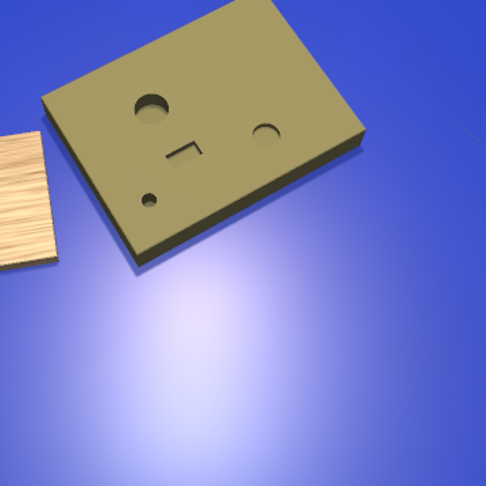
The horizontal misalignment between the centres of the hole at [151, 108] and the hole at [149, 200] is 0.05 m.
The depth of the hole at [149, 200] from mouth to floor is 0.01 m.
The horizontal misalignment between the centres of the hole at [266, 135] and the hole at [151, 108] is 0.06 m.
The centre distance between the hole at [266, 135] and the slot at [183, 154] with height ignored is 0.04 m.
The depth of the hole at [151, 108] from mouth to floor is 0.01 m.
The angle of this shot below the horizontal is 69 degrees.
